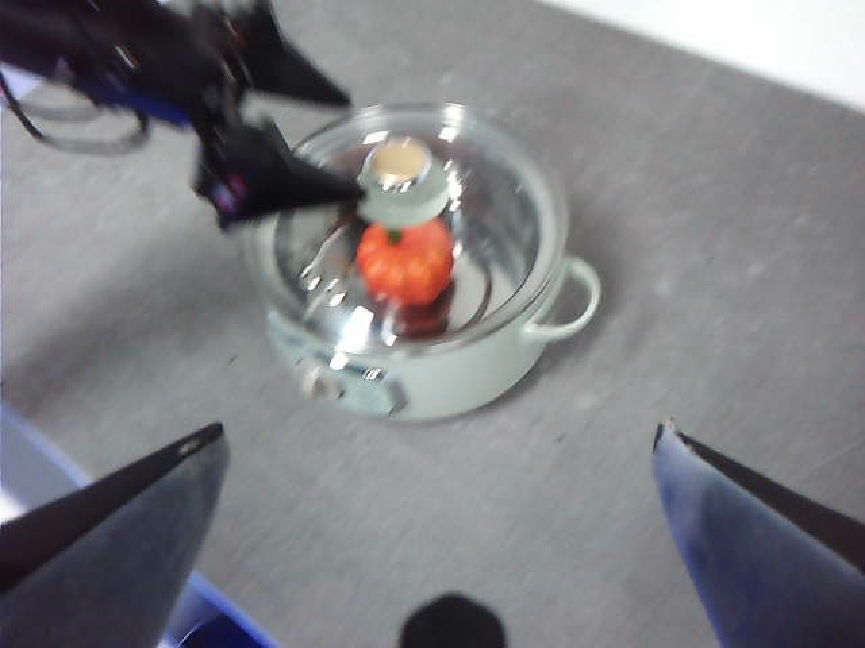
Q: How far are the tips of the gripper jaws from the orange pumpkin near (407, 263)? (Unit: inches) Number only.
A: 13.8
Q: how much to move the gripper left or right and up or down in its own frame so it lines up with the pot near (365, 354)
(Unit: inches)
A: left: 2.0, down: 3.6
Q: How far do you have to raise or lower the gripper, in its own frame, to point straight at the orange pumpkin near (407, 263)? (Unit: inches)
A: down: 2.2
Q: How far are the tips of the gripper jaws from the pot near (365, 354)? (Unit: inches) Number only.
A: 10.6
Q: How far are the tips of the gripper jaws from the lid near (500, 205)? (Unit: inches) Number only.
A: 16.3
